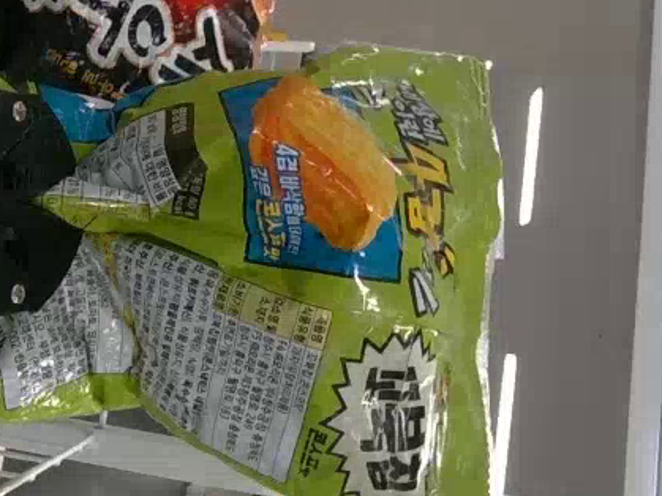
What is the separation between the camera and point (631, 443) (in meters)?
0.297

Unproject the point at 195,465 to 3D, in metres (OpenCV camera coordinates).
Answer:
(-0.063, 0.101, 0.294)

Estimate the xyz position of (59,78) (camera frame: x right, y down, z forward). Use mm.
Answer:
(-113, -71, 247)

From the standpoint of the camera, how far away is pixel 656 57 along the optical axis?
312 millimetres

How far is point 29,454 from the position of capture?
0.280 m

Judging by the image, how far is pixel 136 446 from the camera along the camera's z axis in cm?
29.4

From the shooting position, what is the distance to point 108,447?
0.293 meters

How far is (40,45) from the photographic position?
0.789ft

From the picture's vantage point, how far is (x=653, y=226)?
30.5cm

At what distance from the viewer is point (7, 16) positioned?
23.2cm

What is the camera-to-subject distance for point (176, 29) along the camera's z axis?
0.872 ft

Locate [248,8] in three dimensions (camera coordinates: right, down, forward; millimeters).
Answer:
(-41, -120, 300)
